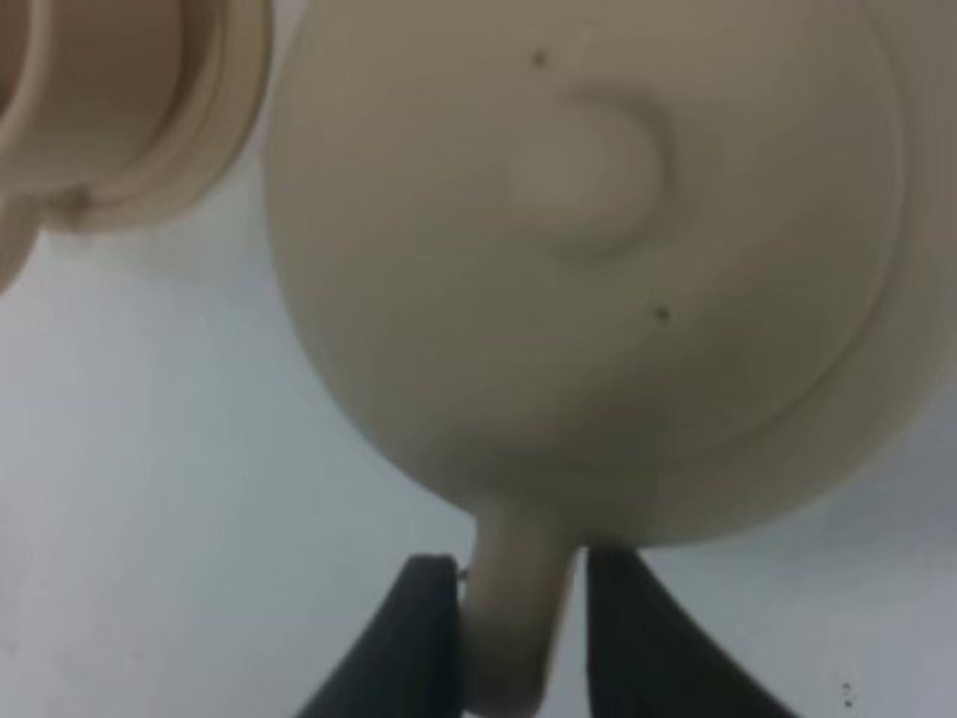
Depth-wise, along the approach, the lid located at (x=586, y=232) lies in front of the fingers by 16 mm.
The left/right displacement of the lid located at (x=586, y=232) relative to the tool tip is 10 mm right.
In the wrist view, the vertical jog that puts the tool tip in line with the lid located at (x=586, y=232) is 45 mm up.
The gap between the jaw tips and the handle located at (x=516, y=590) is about 3 mm.
